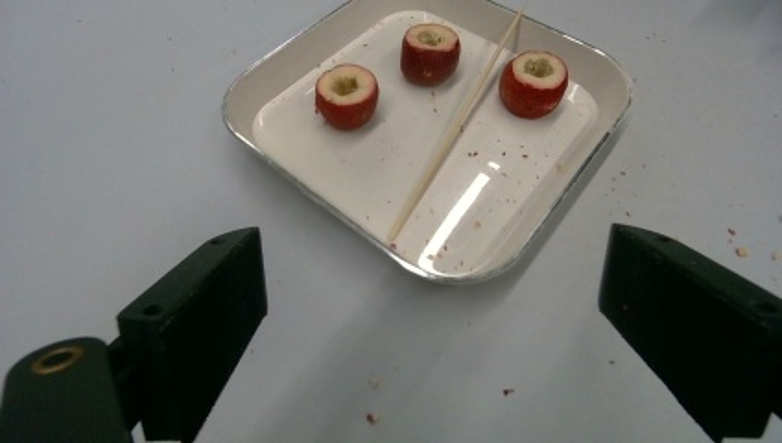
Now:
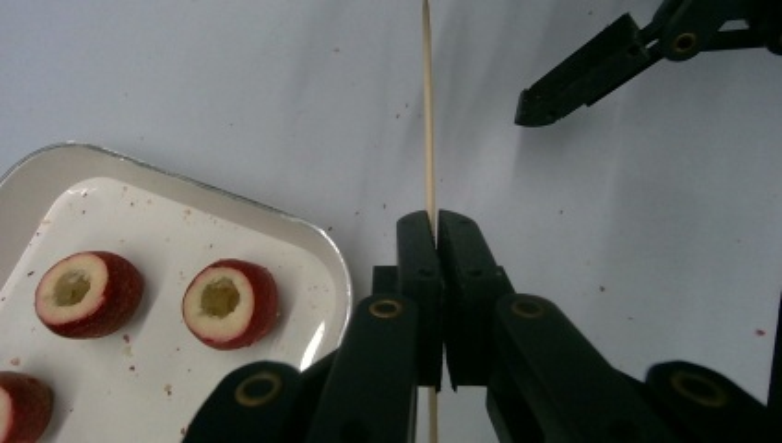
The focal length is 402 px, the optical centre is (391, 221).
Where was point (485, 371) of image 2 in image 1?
on the gripper
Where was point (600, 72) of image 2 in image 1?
moved
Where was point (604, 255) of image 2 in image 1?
out of view
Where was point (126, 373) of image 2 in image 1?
[429, 112]
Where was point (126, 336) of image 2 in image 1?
[433, 93]
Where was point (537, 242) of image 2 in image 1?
[755, 126]
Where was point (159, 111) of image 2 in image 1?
out of view
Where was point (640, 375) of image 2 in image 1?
out of view
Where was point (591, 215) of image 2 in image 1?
out of view
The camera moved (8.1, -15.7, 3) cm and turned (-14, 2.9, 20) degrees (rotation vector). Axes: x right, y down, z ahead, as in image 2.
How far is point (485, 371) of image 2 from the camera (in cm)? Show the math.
Same point in image 1: it moves with the camera, so can't triangulate
Depth by eye ≈ 7.4 cm
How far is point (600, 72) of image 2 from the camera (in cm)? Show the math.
Same point in image 1: it moved, so can't triangulate
Depth by eye ≈ 11.4 cm
